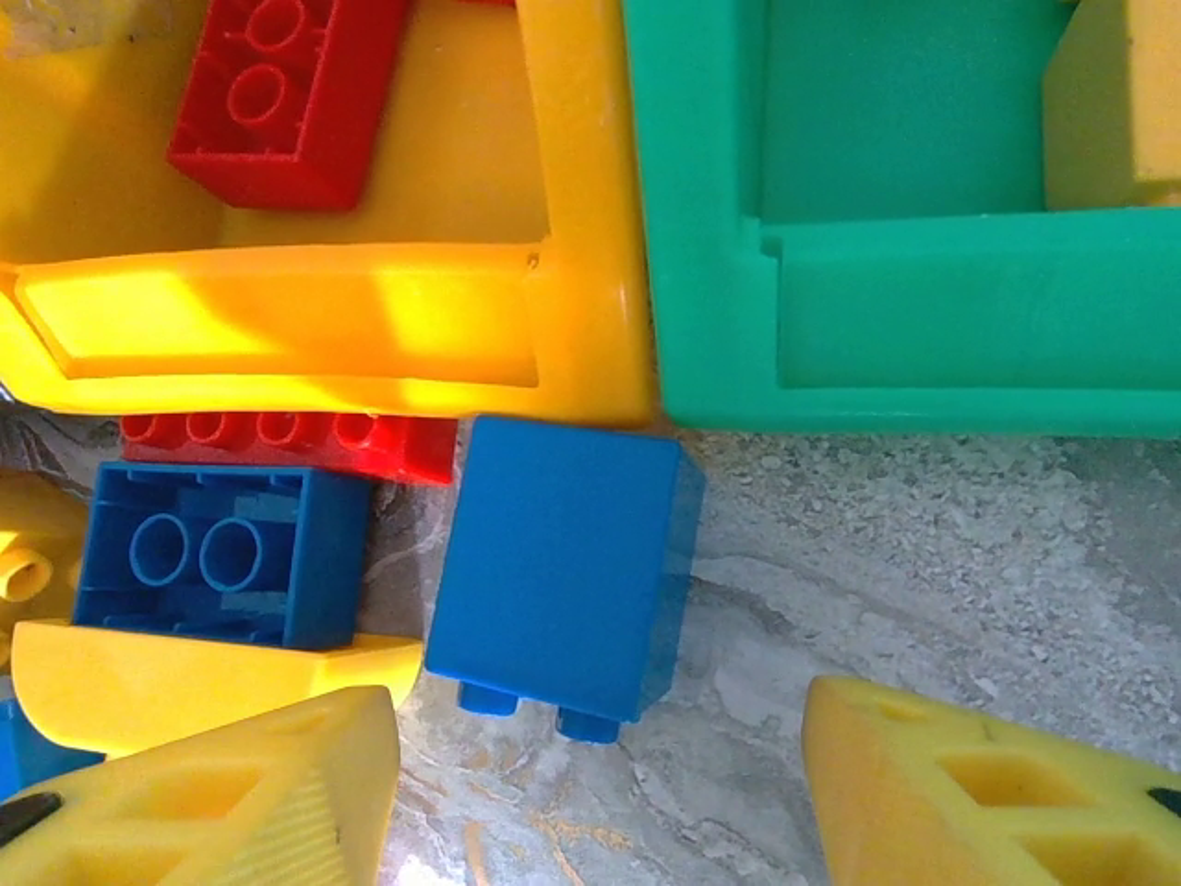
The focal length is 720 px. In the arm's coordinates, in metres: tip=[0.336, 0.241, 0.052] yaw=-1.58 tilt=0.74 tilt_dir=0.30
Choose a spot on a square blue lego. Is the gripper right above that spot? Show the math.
Square blue lego: pixel (563, 563)
Going straight down, the gripper lands at: (606, 714)
Gap right in the image ≈ -0.005 m
Gap up in the image ≈ 0.020 m
Image right, in the arm's axes = (cos(yaw), sin(yaw)) = (cos(-1.58), sin(-1.58)) = (-0.009, -1.000)
Image up, in the arm's axes = (-sin(yaw), cos(yaw)) = (1.000, -0.009)
Move = gap right × image right + gap up × image up = -0.005 × (-0.009, -1.000) + 0.020 × (1.000, -0.009) = (0.020, 0.005) m
New position = tip + move = (0.336, 0.241) + (0.020, 0.005) = (0.356, 0.246) m
Length of the move = √(0.020² + 0.005²) = 0.021 m
Lined up (within 0.02 m)? 0.021 ≥ 0.02, so no
